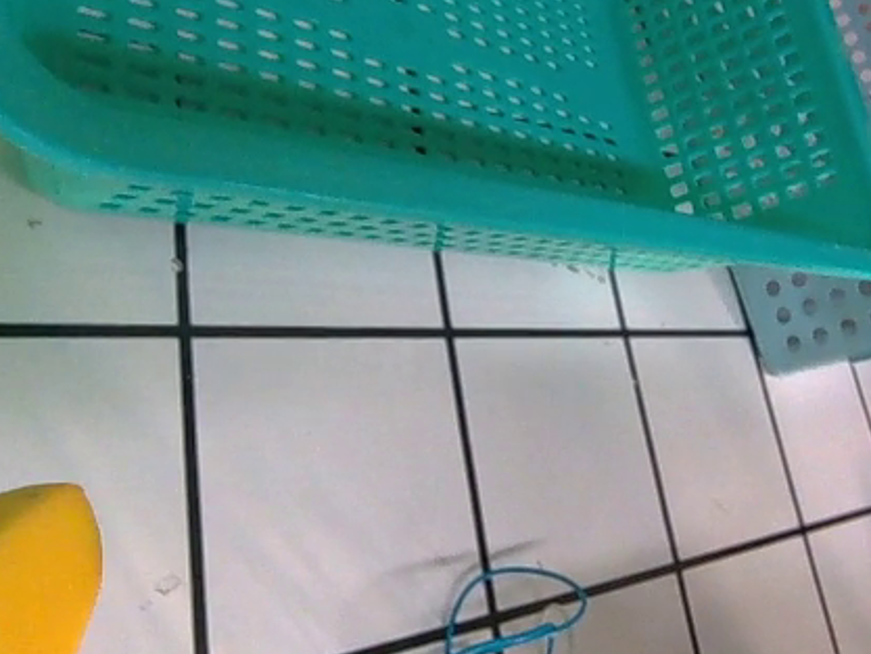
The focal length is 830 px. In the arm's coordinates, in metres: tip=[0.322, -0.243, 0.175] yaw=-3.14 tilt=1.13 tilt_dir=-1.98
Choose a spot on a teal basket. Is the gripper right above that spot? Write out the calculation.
Teal basket: pixel (349, 191)
Going straight down, the gripper lands at: (75, 611)
Offset right in the image ≈ 0.006 m
Offset up in the image ≈ 0.074 m
Image right, in the arm's axes = (cos(yaw), sin(yaw)) = (cos(-3.14), sin(-3.14)) = (-1.000, -0.002)
Image up, in the arm's axes = (-sin(yaw), cos(yaw)) = (0.002, -1.000)
Move = offset right × image right + offset up × image up = 0.006 × (-1.000, -0.002) + 0.074 × (0.002, -1.000) = (-0.006, -0.074) m
Goal = tip + move = (0.322, -0.243) + (-0.006, -0.074) = (0.316, -0.317) m
Distance to move = √((-0.006)² + (-0.074)²) = 0.074 m
Lined up (within 0.02 m)? 0.074 ≥ 0.02, so no
